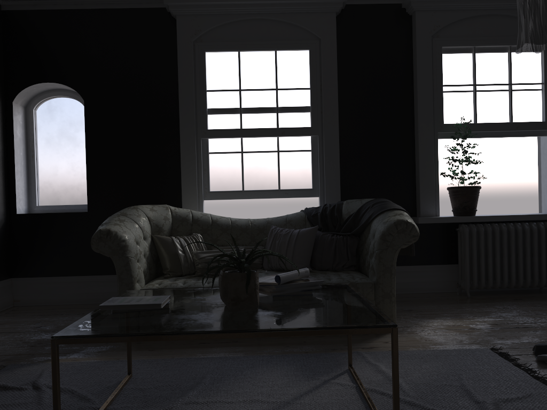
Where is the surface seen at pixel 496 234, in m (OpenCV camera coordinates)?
(2.51, 0.23, 5.33)

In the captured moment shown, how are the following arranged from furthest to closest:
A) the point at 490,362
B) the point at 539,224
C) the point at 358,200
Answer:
the point at 539,224, the point at 358,200, the point at 490,362

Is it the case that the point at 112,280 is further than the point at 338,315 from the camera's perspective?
Yes

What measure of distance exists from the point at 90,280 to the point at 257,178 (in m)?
2.31

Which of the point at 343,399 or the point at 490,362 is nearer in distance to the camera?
the point at 343,399

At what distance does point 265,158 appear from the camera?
5601 mm

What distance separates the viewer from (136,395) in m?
2.75

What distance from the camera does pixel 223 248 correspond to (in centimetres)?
481

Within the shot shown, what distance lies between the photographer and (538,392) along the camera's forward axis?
8.60 feet

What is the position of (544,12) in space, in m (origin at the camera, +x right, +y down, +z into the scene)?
(1.36, -1.02, 2.38)

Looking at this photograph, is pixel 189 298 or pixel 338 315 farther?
pixel 189 298

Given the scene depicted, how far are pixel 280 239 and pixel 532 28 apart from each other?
2.85 metres

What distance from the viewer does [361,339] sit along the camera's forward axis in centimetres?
378

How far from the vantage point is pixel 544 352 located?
10.6ft

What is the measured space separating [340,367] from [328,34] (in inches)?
153

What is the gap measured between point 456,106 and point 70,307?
5.05 m

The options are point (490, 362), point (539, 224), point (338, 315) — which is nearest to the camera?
point (338, 315)

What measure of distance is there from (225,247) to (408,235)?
1.83 meters

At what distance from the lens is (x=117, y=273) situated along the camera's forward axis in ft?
13.0

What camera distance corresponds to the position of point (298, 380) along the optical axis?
290cm

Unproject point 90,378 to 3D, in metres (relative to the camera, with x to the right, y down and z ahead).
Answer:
(-1.18, 1.06, 3.05)

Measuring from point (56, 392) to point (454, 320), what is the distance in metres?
3.49

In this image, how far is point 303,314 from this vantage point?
2.24m
